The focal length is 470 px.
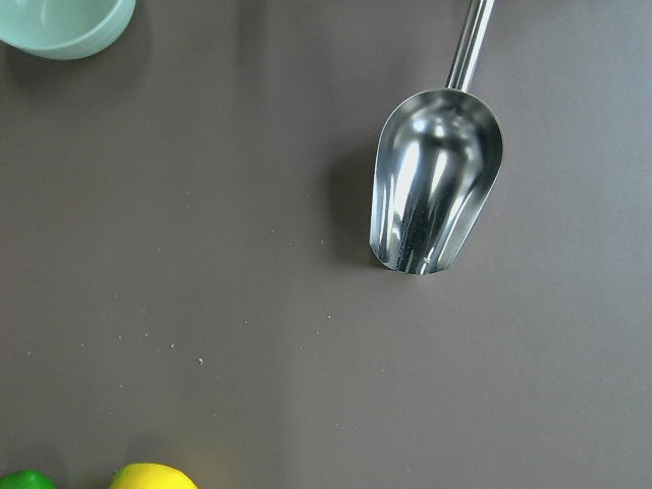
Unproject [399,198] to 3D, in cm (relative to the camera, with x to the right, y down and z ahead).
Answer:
(5.9, -3.6, 38.1)

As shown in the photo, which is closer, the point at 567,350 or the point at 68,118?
the point at 567,350

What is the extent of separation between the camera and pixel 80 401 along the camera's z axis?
0.392 m

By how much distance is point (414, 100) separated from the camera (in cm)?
36.3

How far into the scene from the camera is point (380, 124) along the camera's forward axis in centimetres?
40.9

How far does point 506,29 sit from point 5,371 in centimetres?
52.3

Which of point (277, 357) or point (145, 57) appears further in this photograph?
point (145, 57)

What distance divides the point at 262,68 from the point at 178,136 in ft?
0.311

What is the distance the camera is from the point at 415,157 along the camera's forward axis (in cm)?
38.3

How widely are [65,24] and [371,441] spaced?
0.445 meters

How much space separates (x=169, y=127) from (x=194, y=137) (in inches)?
0.93

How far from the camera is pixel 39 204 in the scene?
411mm

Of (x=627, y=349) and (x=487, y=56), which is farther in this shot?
(x=487, y=56)

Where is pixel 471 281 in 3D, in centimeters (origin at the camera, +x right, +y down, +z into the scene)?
(12.0, 3.2, 39.2)

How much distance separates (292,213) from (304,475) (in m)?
0.214

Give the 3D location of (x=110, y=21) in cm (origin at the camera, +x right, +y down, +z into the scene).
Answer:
(-17.3, -17.6, 37.4)

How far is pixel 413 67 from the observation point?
0.414 m

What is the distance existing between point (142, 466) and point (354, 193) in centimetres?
27.1

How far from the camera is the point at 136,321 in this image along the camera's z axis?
398 mm

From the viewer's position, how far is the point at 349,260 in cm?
39.8

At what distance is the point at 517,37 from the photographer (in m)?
0.413
